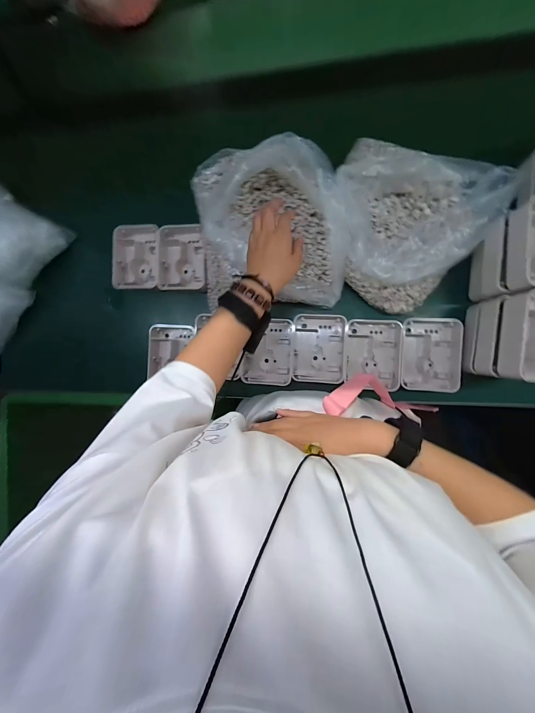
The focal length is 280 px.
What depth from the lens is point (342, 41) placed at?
669mm

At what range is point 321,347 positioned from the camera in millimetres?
567

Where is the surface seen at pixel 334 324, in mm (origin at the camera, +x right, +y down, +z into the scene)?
(135, -63, 567)

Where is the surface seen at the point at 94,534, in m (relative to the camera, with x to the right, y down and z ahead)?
(-0.097, 0.099, 0.159)

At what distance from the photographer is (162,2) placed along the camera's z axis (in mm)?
626

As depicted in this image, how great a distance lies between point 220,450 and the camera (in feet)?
0.748

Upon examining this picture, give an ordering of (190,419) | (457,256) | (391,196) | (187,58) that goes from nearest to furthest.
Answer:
(190,419)
(457,256)
(391,196)
(187,58)

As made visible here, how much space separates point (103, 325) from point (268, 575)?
2.882 feet

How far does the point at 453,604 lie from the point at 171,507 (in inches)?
6.49

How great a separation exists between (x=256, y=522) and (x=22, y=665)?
110mm

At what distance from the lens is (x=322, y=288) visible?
511 millimetres

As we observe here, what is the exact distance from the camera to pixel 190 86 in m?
0.789

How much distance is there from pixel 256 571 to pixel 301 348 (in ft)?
1.484

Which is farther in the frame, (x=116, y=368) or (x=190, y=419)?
(x=116, y=368)

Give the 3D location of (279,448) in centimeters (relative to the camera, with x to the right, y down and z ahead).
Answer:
(1.0, 7.4, 22.9)

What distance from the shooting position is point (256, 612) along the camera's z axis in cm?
13.5

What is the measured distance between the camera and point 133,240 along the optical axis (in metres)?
0.601

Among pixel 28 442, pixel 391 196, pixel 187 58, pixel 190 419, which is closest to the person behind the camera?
pixel 190 419

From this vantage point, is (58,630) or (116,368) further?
(116,368)

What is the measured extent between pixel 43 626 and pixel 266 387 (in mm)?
460

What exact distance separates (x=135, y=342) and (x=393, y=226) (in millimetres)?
820

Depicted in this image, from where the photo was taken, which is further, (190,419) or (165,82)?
(165,82)

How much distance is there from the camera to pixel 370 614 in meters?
0.145
